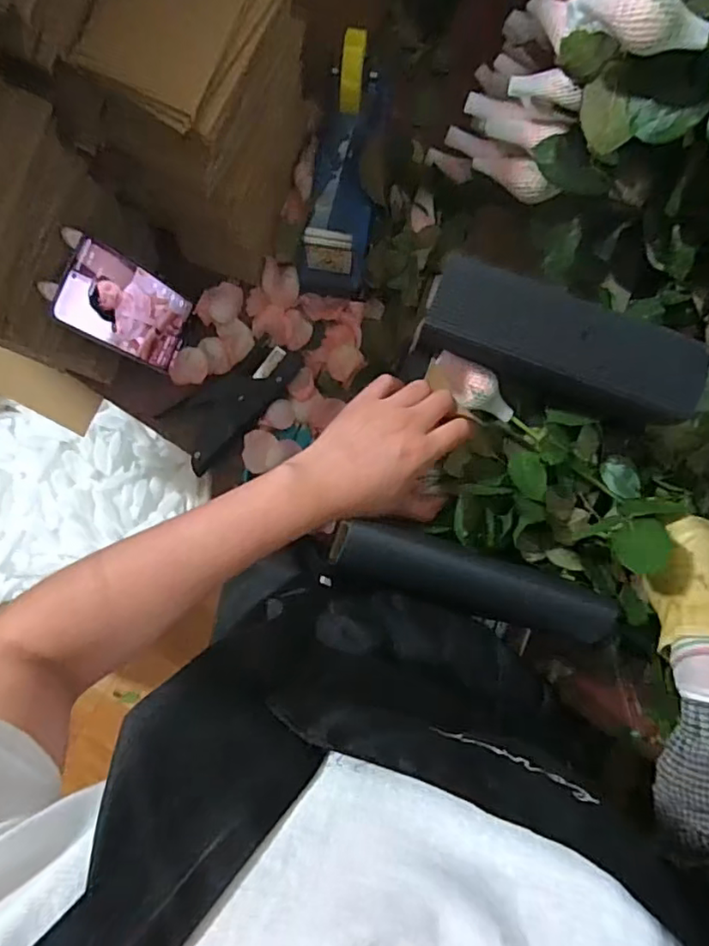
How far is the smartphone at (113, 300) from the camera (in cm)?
52.4
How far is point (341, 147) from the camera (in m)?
0.506
